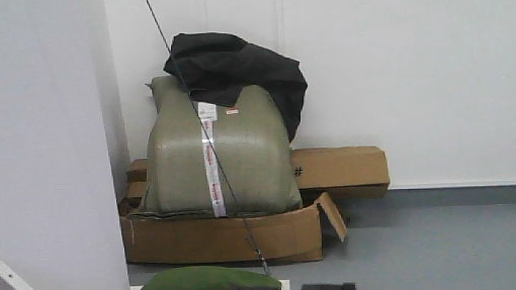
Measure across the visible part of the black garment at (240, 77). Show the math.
True span ≈ 58.8 cm
Endpoints: (171, 48), (302, 104)
Span in the image = √((302 − 171)² + (104 − 48)²) = 142 px
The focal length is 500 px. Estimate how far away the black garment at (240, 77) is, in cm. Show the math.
Depth = focal length × true span ÷ span in the image = 500 × 58.8 ÷ 142 = 207.0 cm
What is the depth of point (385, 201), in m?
2.577
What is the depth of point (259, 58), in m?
2.073
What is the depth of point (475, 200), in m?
2.588
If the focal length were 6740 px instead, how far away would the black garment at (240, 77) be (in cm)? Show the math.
Depth = focal length × true span ÷ span in the image = 6740 × 58.8 ÷ 142 = 2790.9 cm
